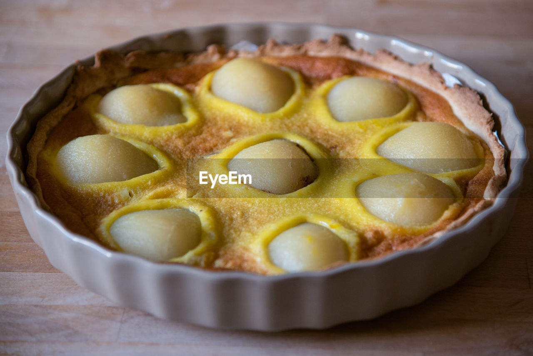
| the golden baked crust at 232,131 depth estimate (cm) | 46.6 |
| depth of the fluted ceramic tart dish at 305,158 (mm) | 438 |
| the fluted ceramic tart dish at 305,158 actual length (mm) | 265 |
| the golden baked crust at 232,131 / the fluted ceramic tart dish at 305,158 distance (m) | 0.051 |
